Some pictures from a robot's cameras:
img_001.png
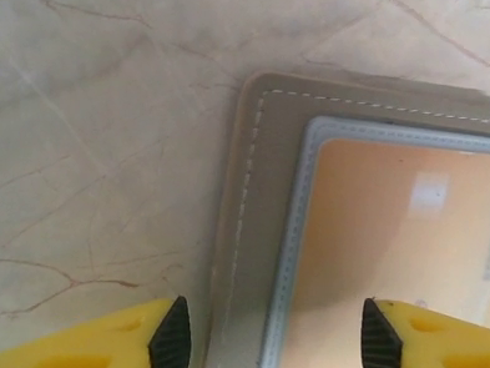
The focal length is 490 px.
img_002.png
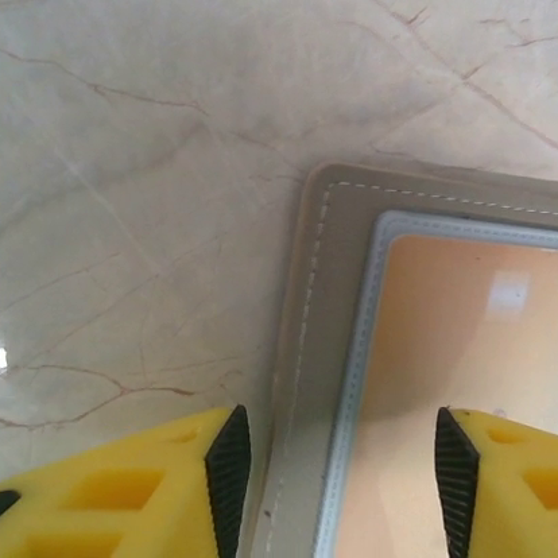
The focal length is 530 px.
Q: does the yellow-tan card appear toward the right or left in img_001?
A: right
